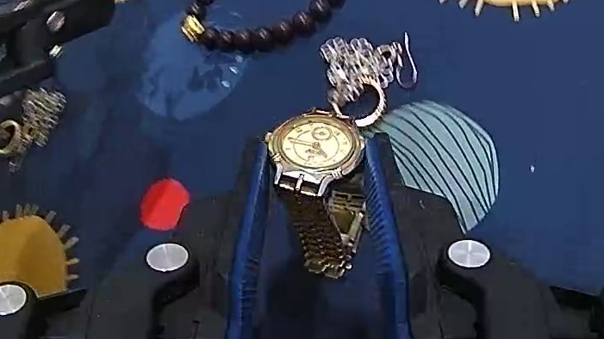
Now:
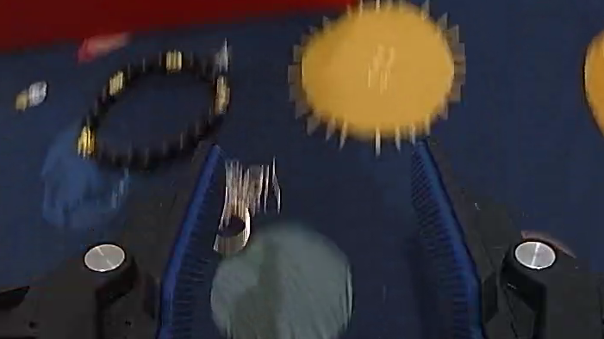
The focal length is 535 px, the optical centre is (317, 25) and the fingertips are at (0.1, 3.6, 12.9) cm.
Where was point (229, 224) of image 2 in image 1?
[362, 94]
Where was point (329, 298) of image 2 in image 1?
[471, 176]
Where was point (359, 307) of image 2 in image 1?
[505, 185]
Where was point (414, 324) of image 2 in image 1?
[564, 201]
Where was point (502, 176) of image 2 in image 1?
out of view
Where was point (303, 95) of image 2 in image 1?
out of view
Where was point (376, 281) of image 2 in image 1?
[522, 157]
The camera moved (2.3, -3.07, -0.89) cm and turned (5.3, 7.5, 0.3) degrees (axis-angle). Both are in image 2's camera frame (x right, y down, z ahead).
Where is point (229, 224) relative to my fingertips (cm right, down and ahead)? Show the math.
In image 1: (362, 94)
Lens distortion: too large to triangulate
Depth by eye ≈ 18.3 cm
Right of the camera ≈ -3.2 cm
Down from the camera ≈ 7.2 cm
Offset = (right, down, depth) − fingertips = (-3.2, 7.2, 18.3) − (0.1, 3.6, 12.9) = (-3.3, 3.6, 5.4) cm
If I closed now, would that point be between the fingertips? no
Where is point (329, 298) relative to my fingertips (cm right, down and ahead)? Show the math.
In image 1: (471, 176)
Lens distortion: too large to triangulate
Depth by eye ≈ 15.9 cm
Right of the camera ≈ 0.4 cm
Down from the camera ≈ 9.0 cm
Offset = (right, down, depth) − fingertips = (0.4, 9.0, 15.9) − (0.1, 3.6, 12.9) = (0.3, 5.4, 3.0) cm
If I closed now, would that point be between the fingertips? no
